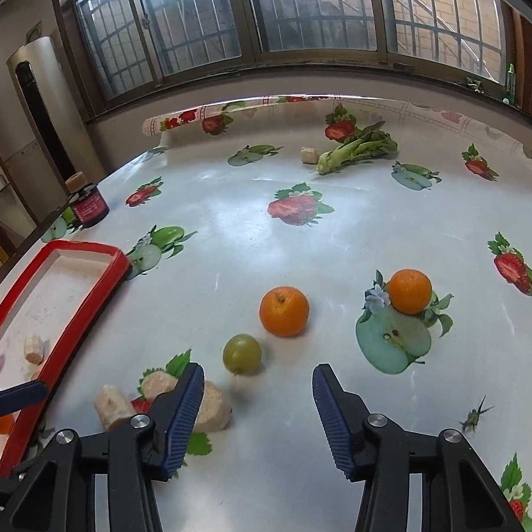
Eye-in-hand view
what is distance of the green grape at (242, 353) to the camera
roughly 170 mm
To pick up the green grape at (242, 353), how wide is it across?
roughly 27 mm
